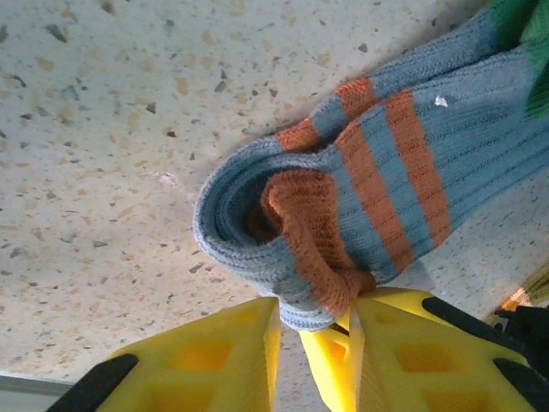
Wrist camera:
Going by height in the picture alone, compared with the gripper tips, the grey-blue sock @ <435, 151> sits higher.
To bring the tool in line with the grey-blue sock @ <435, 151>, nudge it right.
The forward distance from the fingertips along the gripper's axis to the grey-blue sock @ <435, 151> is 5 cm.
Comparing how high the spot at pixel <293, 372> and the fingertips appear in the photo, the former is lower.
